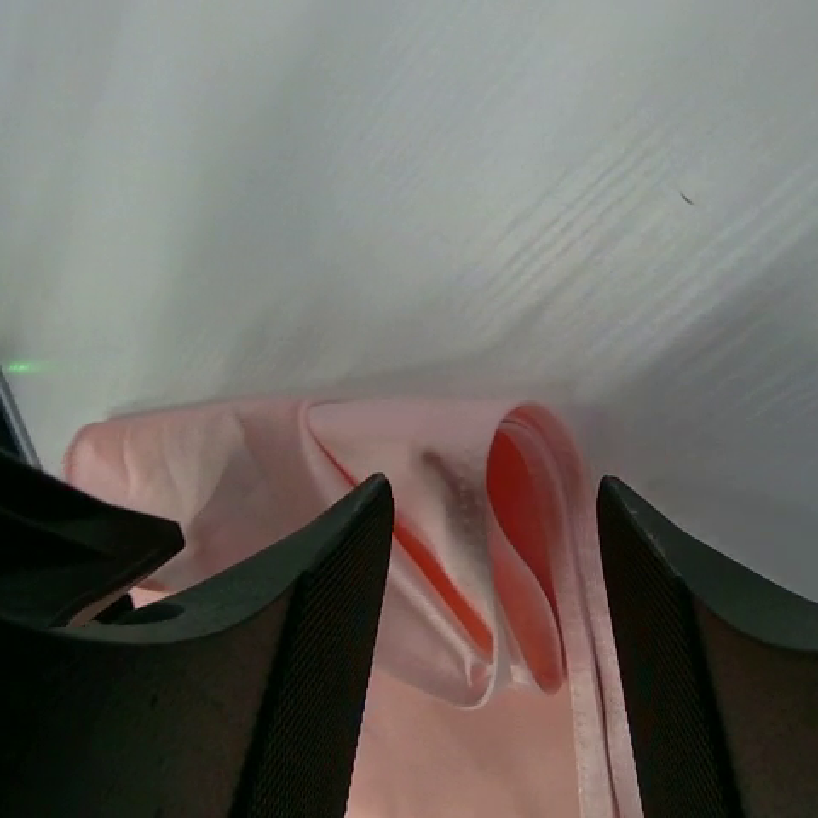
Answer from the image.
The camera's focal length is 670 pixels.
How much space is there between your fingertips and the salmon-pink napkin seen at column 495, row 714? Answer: around 8.2 centimetres
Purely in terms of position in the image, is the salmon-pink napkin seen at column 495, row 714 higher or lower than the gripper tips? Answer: lower
